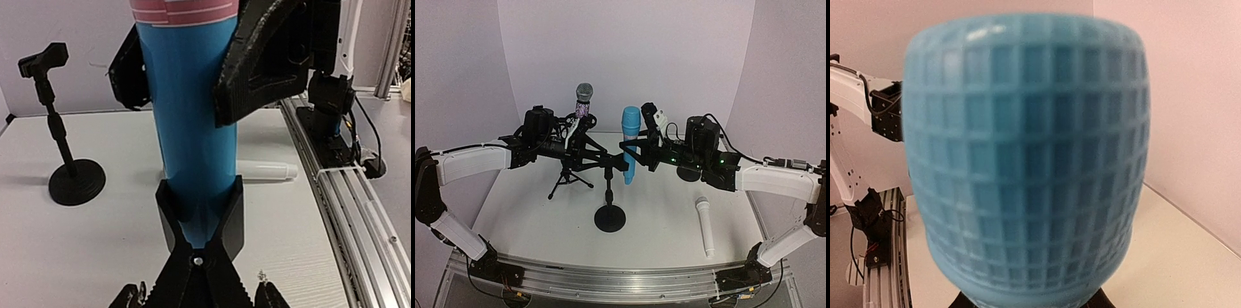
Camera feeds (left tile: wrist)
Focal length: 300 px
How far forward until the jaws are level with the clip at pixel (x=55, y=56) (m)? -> ~0.351 m.
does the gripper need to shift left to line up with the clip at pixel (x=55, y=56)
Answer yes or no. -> Yes.
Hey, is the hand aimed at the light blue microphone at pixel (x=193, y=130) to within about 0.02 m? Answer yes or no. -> No.
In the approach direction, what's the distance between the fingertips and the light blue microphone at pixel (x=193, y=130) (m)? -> ~0.034 m.
